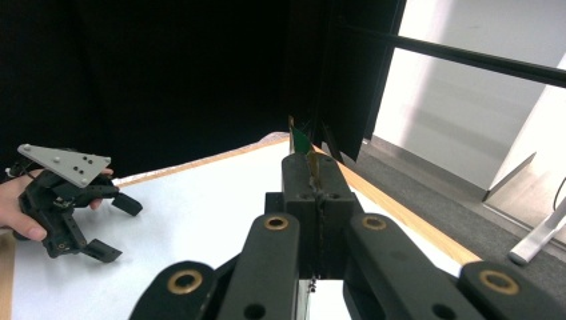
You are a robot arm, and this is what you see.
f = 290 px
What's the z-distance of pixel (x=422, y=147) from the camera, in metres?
I'd estimate 1.734 m.
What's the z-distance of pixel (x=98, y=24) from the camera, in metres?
I'd estimate 0.960 m.
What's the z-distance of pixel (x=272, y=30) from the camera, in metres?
I'd estimate 1.350 m.
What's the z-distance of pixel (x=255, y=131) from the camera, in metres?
I'd estimate 1.580 m.
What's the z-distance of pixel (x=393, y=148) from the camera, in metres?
I'd estimate 1.894 m.
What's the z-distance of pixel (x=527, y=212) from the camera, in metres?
I'd estimate 1.472 m.
